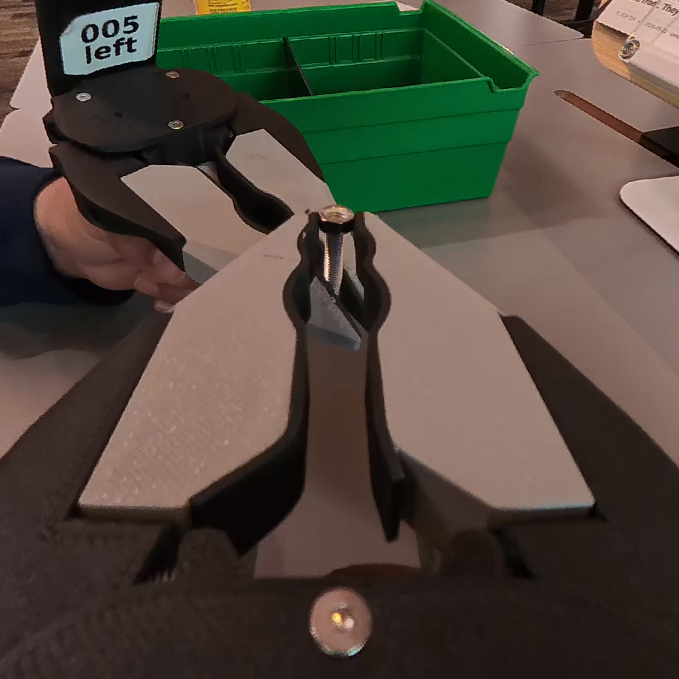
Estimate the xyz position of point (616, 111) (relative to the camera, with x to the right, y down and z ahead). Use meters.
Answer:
(0.289, -0.244, 0.510)

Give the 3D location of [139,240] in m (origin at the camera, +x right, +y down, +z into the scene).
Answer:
(-0.087, -0.046, 0.220)

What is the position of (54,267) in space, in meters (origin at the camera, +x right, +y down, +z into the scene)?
(-0.158, -0.044, 0.282)

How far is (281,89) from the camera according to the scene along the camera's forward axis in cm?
47.9

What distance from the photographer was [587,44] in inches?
25.98

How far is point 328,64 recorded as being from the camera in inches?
18.48

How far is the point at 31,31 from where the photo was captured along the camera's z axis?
3140 millimetres

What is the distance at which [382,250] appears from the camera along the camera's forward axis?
11.3cm

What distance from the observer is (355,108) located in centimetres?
30.9

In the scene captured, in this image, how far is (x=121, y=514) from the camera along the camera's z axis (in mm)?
67

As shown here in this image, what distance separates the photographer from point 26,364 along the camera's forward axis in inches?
11.56

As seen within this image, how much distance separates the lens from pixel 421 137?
1.114ft
